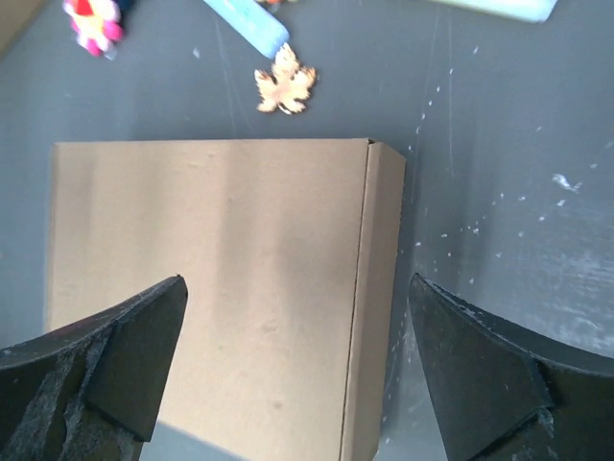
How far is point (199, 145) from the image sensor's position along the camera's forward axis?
222mm

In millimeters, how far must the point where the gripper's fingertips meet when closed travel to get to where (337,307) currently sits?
43

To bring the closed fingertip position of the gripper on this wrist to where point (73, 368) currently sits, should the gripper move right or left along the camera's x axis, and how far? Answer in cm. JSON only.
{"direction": "left", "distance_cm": 4.4}

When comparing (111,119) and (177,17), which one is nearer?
(177,17)

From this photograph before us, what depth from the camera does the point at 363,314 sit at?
0.183 meters

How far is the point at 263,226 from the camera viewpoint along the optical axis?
20.3 centimetres

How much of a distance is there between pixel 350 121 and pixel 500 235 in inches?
4.50

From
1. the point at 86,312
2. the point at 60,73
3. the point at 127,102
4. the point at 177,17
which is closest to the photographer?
the point at 86,312

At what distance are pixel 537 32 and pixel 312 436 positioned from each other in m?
0.242

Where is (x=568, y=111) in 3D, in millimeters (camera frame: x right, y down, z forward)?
(135, -63, 192)

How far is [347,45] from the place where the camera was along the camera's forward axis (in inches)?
9.57

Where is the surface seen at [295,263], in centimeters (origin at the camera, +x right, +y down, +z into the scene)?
(-0.6, 1.5, 19.5)

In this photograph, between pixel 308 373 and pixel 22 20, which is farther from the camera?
pixel 22 20

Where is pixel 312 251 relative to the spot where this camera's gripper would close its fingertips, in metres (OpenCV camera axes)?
(0.006, -0.011, 0.041)

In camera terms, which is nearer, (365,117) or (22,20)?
(365,117)

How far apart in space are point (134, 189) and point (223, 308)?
103 millimetres

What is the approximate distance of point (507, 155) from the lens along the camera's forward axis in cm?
20.5

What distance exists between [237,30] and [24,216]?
1.069 ft

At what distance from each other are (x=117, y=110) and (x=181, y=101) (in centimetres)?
8.0

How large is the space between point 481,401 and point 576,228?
14.7 centimetres

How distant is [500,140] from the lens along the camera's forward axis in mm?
206

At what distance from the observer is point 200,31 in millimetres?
296

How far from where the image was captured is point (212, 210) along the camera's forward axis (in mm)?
219

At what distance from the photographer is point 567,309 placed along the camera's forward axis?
0.195 metres

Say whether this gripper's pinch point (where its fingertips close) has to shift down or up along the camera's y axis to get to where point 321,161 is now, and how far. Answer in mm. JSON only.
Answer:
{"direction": "up", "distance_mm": 56}

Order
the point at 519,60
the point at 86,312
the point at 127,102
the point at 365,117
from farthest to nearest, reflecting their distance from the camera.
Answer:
the point at 127,102, the point at 86,312, the point at 365,117, the point at 519,60

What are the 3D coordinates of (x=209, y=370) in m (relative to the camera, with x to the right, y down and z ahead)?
(-0.058, 0.081, 0.222)
